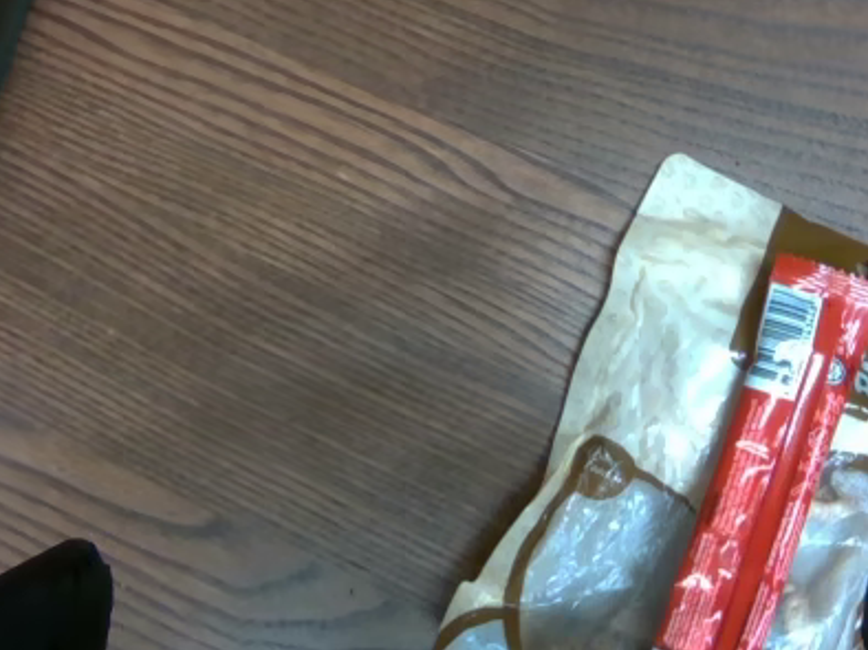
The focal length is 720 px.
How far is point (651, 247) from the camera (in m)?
0.25
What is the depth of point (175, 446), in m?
0.26
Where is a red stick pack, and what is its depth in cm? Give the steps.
Location: (825, 305)
Endpoints: (722, 456), (813, 488)
Apparent span = √((813 - 722)² + (488 - 456)²) = 96 px
Real span ≈ 2.7 cm
Depth = focal length × real span / apparent span = 720 × 2.7 / 96 = 20.3 cm
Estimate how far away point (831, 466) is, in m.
0.22
